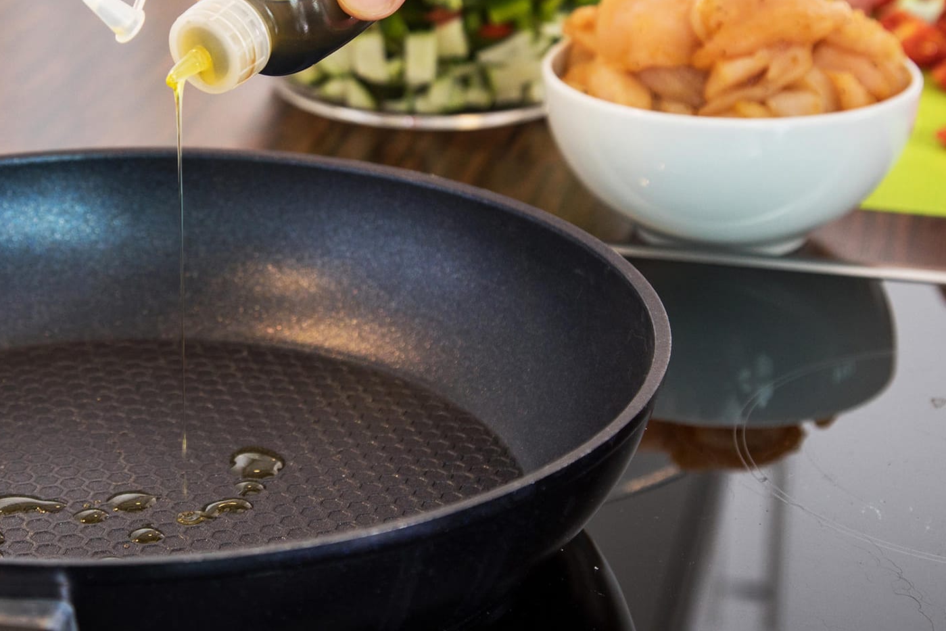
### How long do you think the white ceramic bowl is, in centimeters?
13 cm

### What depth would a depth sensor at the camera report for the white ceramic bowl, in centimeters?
77 cm

